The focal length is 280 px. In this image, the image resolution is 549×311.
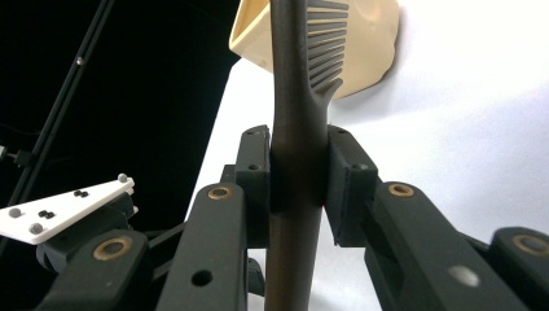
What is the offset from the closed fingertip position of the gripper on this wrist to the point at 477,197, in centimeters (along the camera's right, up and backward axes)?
(9.6, -1.5, -3.2)

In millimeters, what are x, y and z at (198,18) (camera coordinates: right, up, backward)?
(-344, 624, -1282)

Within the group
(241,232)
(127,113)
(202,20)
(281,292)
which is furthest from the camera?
(202,20)

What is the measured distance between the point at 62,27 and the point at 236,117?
3.045 feet

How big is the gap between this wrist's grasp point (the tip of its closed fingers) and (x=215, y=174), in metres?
0.391

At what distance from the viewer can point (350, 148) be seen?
0.090 m

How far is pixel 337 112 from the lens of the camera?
0.264 meters

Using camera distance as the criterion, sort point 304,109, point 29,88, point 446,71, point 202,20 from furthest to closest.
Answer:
point 202,20, point 29,88, point 446,71, point 304,109

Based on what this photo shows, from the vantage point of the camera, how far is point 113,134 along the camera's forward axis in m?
1.100

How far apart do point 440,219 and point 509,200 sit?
10.1cm

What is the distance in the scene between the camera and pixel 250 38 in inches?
7.86

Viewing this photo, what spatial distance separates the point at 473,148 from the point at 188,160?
1215mm

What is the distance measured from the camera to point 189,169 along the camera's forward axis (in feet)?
4.155

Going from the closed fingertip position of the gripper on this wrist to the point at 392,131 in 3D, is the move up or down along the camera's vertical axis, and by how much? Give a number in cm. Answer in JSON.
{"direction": "up", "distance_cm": 2.4}

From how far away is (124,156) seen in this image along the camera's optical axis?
112.6 cm

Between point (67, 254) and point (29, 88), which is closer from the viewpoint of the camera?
point (67, 254)

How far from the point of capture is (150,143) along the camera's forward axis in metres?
1.177

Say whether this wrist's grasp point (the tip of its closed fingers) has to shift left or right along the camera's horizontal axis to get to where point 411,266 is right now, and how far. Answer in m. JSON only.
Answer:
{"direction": "right", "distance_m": 0.018}

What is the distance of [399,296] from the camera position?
0.201ft

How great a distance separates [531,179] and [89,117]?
1234 millimetres

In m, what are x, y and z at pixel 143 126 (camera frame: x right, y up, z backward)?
(-0.540, 0.119, -1.158)

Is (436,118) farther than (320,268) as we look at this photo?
No

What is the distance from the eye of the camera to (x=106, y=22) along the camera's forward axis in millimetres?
1066

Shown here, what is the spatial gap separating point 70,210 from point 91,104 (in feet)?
3.516

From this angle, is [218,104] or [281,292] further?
[218,104]

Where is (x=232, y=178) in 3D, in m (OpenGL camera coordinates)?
(-0.013, -0.007, -0.090)

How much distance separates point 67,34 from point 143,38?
253 mm
